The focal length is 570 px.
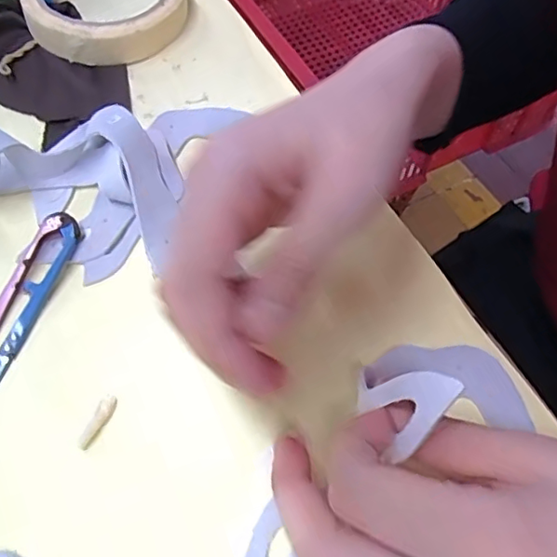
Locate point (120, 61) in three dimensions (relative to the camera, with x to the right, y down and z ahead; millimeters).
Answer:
(-95, -131, 333)

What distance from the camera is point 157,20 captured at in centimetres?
32.5

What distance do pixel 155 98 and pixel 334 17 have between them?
0.756 m

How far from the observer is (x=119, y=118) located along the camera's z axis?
281 mm

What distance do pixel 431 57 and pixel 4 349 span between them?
21.7cm

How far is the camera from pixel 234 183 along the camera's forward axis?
0.574 feet

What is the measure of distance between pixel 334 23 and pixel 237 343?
0.918 m

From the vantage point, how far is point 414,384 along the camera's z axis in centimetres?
19.4

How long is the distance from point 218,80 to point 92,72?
0.076 metres

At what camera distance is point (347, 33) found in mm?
954

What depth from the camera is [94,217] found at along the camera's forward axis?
0.278m

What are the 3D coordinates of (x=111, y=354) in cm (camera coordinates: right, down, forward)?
(-7.3, 3.2, 24.9)

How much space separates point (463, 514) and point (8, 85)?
313 mm

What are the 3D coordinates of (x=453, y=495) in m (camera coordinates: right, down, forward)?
(0.046, 0.057, 0.160)

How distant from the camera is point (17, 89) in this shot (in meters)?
0.319

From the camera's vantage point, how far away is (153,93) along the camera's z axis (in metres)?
0.326

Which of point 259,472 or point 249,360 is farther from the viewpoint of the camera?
point 259,472

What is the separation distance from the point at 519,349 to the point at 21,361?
286 mm

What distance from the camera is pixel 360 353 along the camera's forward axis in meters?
0.257

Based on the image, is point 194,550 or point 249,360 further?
point 194,550
